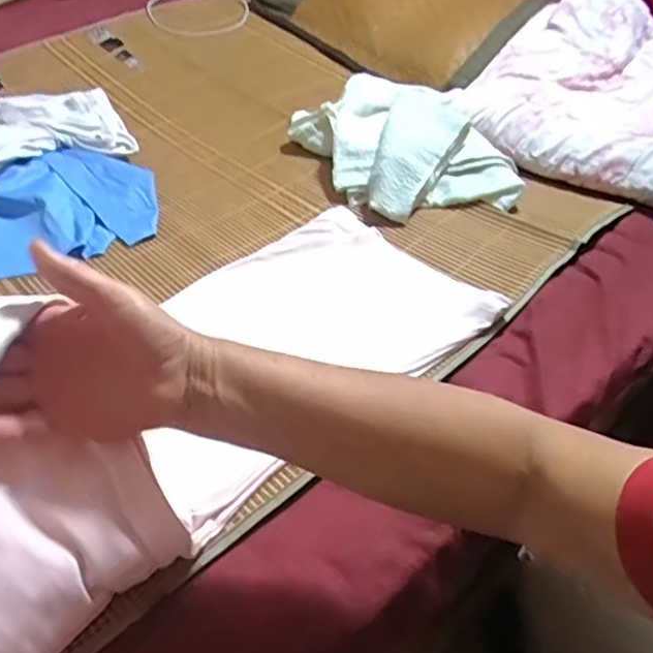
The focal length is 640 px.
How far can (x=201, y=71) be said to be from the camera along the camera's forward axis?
3.627ft

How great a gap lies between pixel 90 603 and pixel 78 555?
1.25 inches

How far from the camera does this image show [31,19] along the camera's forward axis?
1333 millimetres

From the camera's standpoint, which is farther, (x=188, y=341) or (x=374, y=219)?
(x=374, y=219)

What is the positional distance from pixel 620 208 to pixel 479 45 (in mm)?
446

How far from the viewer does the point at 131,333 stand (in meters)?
0.390

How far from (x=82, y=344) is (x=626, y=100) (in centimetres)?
79.4

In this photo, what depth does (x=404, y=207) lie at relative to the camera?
0.793 meters

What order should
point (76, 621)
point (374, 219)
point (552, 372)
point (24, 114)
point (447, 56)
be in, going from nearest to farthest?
point (76, 621), point (552, 372), point (374, 219), point (24, 114), point (447, 56)

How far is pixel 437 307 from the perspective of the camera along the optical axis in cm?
69.6

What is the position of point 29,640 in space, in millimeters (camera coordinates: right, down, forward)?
(-171, 181, 372)

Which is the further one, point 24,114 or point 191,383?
point 24,114

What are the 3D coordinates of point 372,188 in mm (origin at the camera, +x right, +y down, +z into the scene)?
(57, -172, 801)

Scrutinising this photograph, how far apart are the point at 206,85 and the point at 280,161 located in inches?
10.58

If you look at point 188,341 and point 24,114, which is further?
point 24,114

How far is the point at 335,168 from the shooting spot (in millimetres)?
838

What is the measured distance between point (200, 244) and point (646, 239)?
526mm

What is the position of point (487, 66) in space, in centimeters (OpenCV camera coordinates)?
(26.0, -42.0, 103.4)

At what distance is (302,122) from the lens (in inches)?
36.47

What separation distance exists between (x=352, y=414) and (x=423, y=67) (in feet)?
2.799

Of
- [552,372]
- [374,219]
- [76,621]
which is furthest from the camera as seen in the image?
[374,219]

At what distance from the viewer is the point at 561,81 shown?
92.7 centimetres

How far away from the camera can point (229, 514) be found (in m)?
0.485
